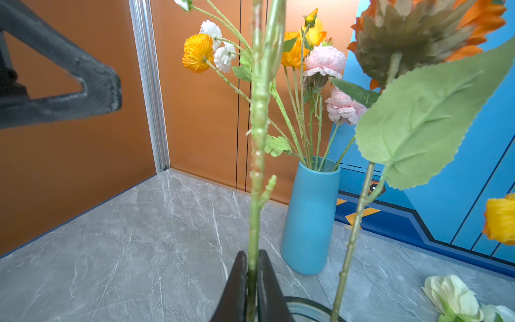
Question: Determine the distance from the yellow-orange flower seen at <199, 43> to the big leaf seen at <415, 124>. Answer in centimeters. Roughly is fine. Tell me briefly.
Answer: Around 30 cm, point to point.

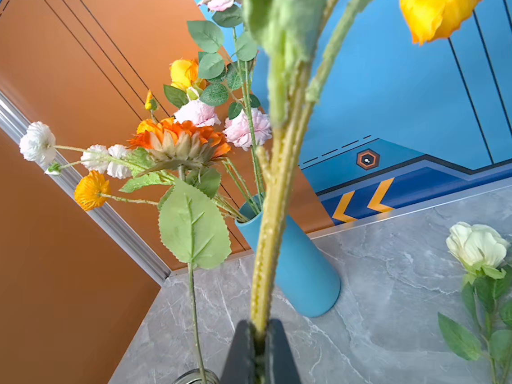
Question: Determine the distance from the blue vase seen at <307, 278> to the big leaf seen at <193, 231>. Answer in centimeters. Roughly is fine. Tell me briefly.
Answer: Around 28 cm, point to point.

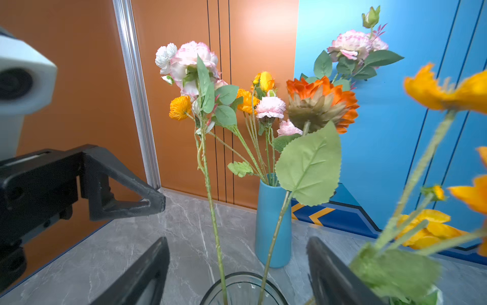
Question: Determine the distance from the long green flower stem seen at <386, 236> to the yellow-orange flower seen at <438, 97>. Answer in centimeters. Roughly is fine. Tell me briefly.
Answer: Around 8 cm, point to point.

